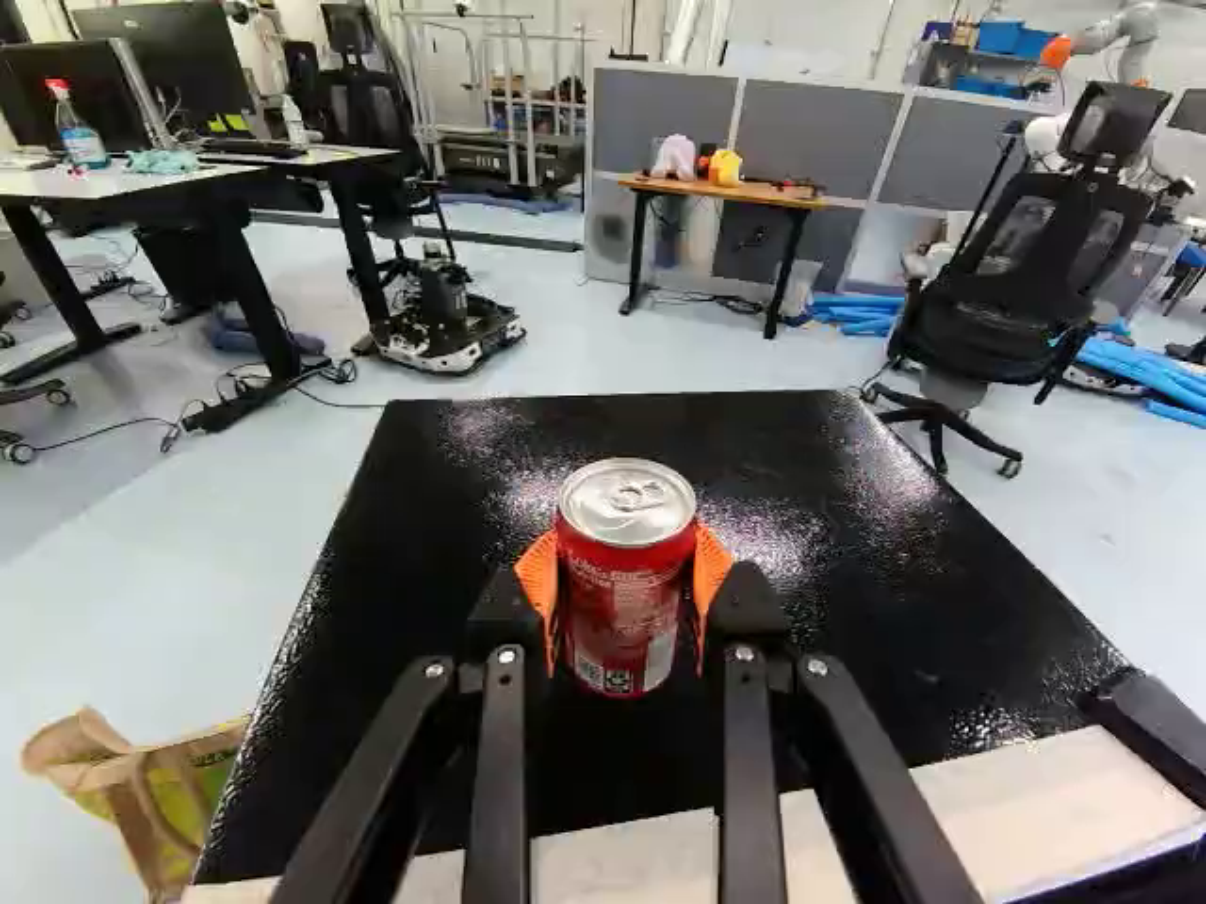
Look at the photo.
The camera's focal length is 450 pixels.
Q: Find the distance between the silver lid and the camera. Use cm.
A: 18.3 centimeters
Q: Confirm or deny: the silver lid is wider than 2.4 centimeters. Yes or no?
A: yes
